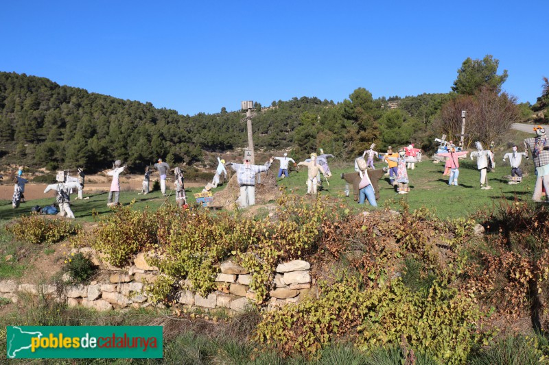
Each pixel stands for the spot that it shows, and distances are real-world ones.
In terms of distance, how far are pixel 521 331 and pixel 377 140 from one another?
41.7 metres

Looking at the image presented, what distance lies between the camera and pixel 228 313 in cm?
685

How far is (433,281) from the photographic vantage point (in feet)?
18.8

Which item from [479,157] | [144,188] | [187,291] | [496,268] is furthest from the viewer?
[144,188]

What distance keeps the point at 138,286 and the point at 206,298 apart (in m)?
1.57

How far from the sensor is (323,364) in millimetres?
5289

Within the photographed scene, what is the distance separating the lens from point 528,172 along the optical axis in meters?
16.4

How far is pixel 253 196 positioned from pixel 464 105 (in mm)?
33379

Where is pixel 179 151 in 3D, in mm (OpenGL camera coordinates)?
(-13480, 4380, -55312)

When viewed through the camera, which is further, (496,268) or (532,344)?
(496,268)

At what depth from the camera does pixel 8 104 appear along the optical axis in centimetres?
6175

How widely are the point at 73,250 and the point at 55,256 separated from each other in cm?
57

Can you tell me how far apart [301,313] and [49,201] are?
1727 centimetres

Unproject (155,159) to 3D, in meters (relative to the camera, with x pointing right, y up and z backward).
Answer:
(-15.14, 2.97, -49.59)

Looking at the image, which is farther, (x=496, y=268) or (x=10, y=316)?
(x=10, y=316)

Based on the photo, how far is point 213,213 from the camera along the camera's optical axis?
9828 millimetres

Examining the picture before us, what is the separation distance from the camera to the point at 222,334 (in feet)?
20.4

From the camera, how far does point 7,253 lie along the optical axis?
8984mm

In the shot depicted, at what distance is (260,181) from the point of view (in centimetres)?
1431

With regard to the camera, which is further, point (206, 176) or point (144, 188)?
point (206, 176)

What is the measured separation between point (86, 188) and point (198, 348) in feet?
92.4

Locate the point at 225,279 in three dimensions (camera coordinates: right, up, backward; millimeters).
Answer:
(-874, -1724, -6949)

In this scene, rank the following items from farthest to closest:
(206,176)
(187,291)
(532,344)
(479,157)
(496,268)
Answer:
(206,176)
(479,157)
(187,291)
(496,268)
(532,344)
